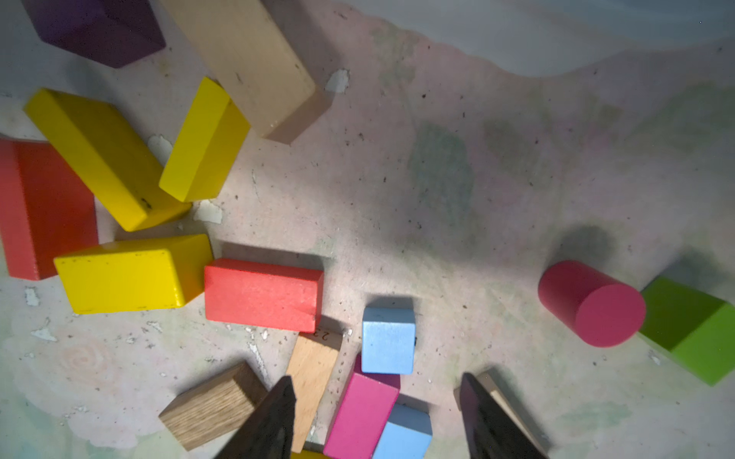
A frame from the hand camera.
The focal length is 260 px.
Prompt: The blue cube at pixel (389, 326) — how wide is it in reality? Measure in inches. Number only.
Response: 1.1

